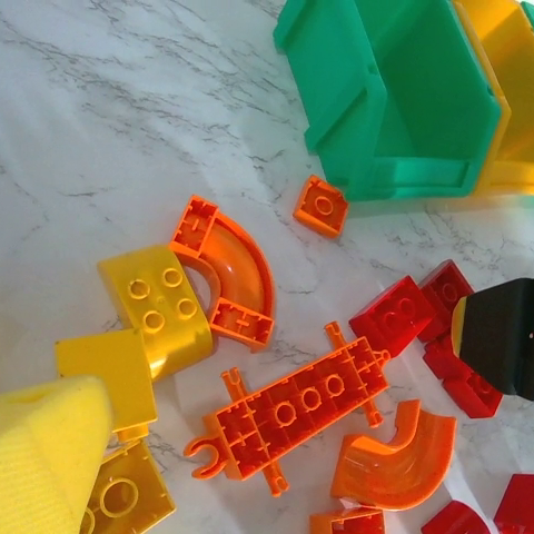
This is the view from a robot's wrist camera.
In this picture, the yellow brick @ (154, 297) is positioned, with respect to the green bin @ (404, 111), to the left.
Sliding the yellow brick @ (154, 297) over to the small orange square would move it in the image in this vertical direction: up.
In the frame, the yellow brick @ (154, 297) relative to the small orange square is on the left.
